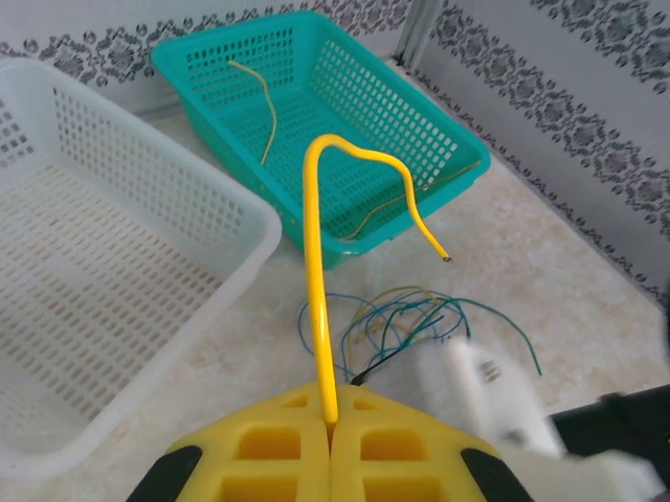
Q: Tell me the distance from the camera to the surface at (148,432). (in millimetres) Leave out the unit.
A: 350
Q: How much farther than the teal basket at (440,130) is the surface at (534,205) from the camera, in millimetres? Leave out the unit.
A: 101
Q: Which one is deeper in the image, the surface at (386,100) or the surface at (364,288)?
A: surface at (386,100)
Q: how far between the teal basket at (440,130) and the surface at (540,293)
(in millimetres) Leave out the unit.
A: 243
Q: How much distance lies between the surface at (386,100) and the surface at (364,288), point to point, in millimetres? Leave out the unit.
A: 259
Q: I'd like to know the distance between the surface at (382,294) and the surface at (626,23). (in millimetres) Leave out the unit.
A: 468
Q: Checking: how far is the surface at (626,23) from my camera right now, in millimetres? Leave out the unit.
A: 519
